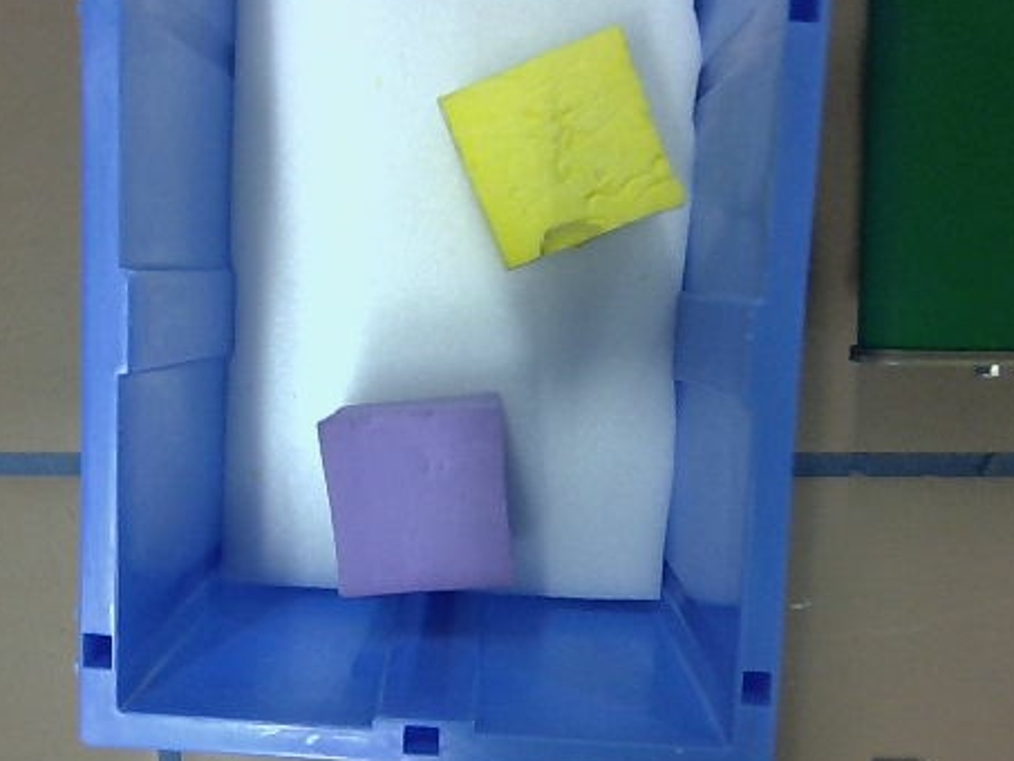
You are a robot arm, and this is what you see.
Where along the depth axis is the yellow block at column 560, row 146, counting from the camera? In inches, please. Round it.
Around 13 in.

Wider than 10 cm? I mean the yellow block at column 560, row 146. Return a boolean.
False

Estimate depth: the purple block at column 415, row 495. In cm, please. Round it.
Around 34 cm.

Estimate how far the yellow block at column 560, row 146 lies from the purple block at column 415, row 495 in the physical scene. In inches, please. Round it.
Around 5 in.

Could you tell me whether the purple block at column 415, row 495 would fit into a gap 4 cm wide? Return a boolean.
False

